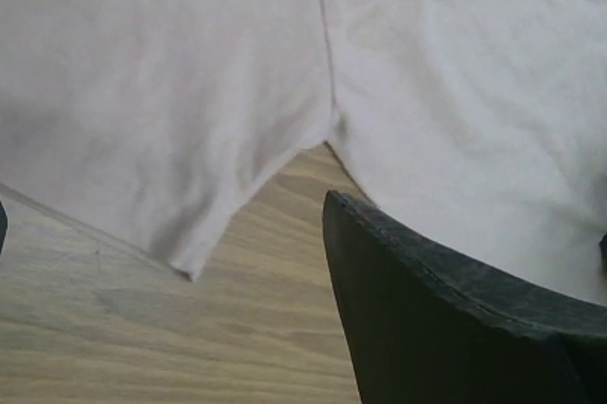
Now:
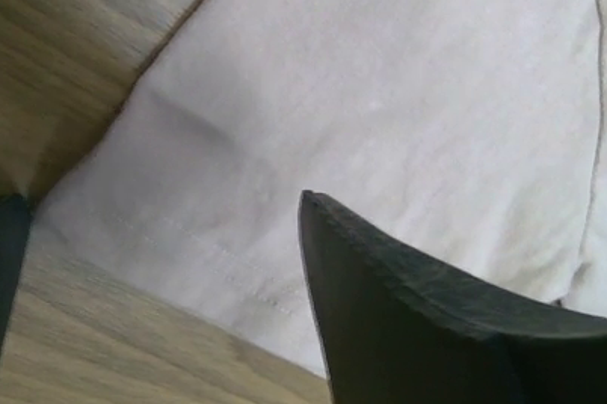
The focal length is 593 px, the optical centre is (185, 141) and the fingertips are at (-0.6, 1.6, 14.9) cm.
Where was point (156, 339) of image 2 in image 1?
[25, 310]
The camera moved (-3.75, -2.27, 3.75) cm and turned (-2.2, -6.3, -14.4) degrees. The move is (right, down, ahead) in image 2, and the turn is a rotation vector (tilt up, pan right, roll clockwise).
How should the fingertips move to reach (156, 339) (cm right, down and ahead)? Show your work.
In image 1: (25, 310)
Lens distortion: small
With the camera's turn undone = (25, 310) rotated by (2.2, 6.3, 14.4) degrees = (61, 246)
Disparity in x = 61 - 156 = -95 px
Pixels from centre = 61 - 185 = -124 px
Depth = (focal length · move right - pixels from centre · move ahead) / disparity = (593 · (-3.75) - (-124) · 3.75) / (-95) = (-2223.75 - (-465)) / (-95) = -1758.75 / (-95) = 18.5 cm
Right of the camera = (x - centre x) · depth / focal length = (156 - 185) · 18.5 / 593 = -0.9 cm
Down from the camera = (y - centre y) · depth / focal length = (339 - 141) · 18.5 / 593 = 6.2 cm
From the fingertips = (right, down, depth) - fingertips = (-0.9, 6.2, 18.5) - (-0.6, 1.6, 14.9) = (-0.3, 4.6, 3.6) cm
Would the fingertips close on that exact spot? no
